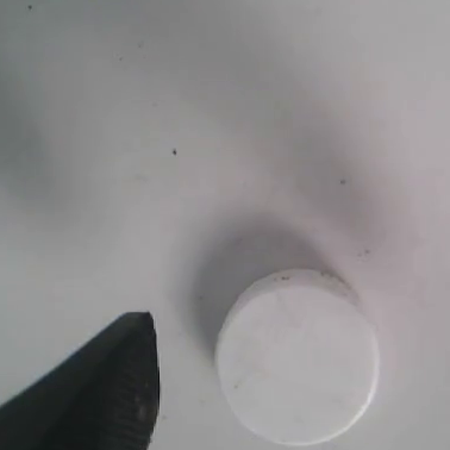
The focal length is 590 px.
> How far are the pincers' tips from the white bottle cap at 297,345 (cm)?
3.2 cm.
